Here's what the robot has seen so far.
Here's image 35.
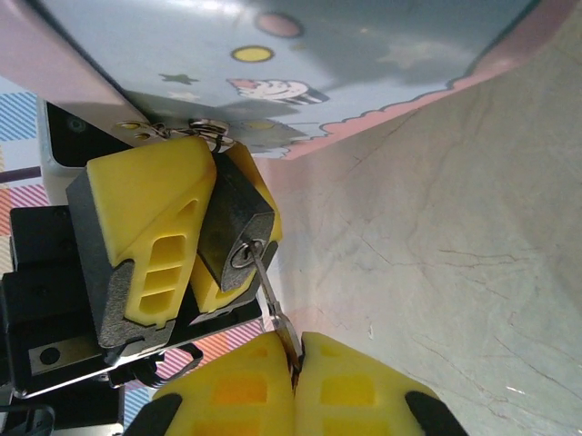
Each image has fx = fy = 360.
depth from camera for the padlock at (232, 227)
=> 97 millimetres
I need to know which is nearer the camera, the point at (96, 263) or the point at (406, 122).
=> The point at (96, 263)
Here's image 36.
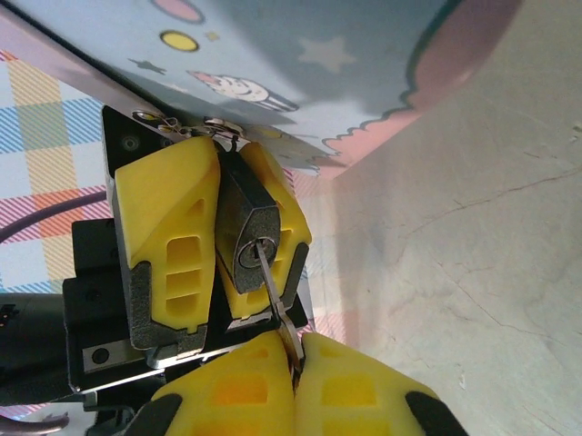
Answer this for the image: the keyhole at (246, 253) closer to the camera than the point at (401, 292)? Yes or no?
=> Yes
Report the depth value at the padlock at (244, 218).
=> 92 millimetres
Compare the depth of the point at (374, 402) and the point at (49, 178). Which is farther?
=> The point at (49, 178)
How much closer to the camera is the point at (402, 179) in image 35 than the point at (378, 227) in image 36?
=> 128 millimetres
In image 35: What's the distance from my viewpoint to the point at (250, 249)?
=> 101 millimetres
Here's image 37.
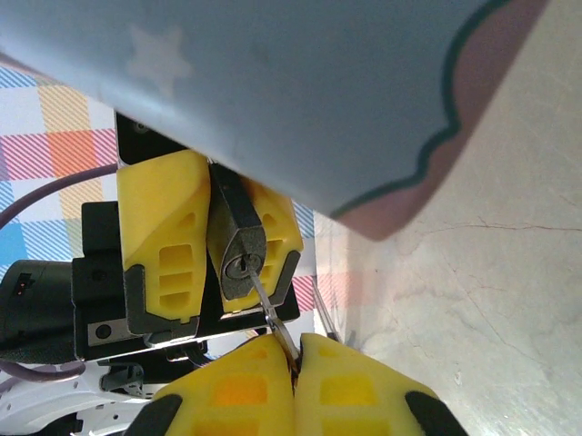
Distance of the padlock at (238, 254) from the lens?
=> 104 millimetres
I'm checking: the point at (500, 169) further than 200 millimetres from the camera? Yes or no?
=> No
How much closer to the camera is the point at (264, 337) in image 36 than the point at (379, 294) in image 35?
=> 90 millimetres
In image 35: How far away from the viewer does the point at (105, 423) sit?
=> 223 millimetres
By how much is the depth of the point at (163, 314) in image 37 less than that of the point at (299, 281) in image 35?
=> 208 millimetres
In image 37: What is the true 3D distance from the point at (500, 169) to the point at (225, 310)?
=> 127 millimetres
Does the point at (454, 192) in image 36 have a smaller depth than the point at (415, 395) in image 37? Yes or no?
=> No
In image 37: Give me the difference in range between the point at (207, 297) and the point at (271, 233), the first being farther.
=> 33 millimetres
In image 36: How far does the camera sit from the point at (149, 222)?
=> 97 millimetres
